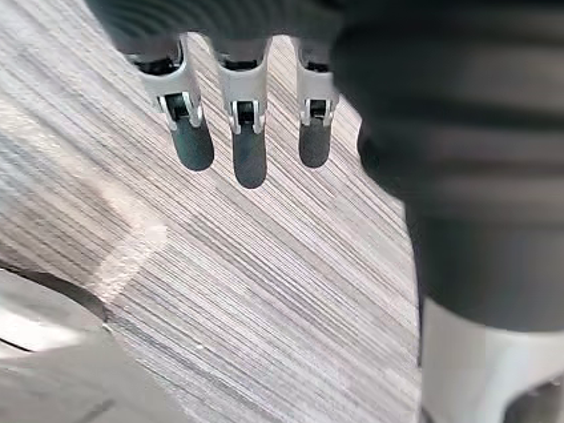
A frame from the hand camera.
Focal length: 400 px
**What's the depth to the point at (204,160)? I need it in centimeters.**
Looks like 16.7 centimeters.

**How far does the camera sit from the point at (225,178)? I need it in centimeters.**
57.0 centimeters or so.

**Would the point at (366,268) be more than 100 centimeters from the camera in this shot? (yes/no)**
No

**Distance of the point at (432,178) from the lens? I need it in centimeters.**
About 6.0 centimeters.

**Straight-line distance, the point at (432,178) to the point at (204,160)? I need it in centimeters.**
12.1 centimeters or so.

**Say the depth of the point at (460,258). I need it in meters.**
0.062 meters from the camera.

